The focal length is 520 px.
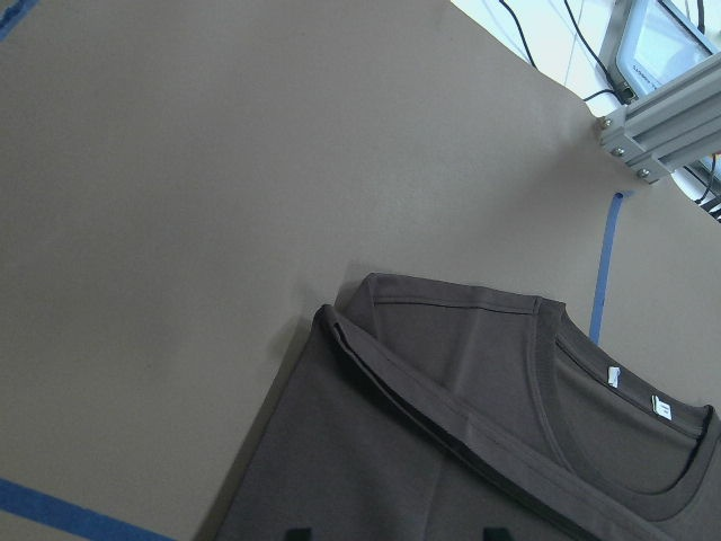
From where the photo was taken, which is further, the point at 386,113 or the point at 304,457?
the point at 386,113

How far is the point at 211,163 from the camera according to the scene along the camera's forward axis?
0.907ft

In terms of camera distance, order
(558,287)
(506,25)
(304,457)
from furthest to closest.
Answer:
1. (506,25)
2. (558,287)
3. (304,457)

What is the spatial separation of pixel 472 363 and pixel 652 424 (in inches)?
6.57

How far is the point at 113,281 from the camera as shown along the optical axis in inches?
9.41

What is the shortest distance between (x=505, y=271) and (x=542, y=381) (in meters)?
0.076

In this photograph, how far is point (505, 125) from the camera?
0.394m

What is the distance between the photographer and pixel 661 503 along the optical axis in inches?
14.34

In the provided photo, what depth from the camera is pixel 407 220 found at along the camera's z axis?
32.7 cm

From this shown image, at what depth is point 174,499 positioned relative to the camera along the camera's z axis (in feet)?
0.745

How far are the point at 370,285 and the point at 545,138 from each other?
213 mm

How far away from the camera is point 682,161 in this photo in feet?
1.396

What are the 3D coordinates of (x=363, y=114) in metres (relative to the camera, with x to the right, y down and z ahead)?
(0.001, -0.101, 0.333)

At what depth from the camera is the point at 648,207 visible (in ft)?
1.480

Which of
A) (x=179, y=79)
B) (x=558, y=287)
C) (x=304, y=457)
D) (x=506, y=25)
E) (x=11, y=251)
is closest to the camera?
(x=11, y=251)

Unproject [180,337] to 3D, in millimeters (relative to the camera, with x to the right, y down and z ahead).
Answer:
(-85, 30, 246)

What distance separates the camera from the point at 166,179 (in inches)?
10.35

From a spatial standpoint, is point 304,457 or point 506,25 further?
point 506,25

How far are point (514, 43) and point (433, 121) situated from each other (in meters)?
0.307

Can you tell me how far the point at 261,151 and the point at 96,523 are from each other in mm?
195

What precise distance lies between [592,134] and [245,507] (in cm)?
38.7

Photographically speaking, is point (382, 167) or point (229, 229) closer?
point (229, 229)

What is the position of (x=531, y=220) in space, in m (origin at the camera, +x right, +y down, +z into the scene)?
(0.123, -0.039, 0.380)
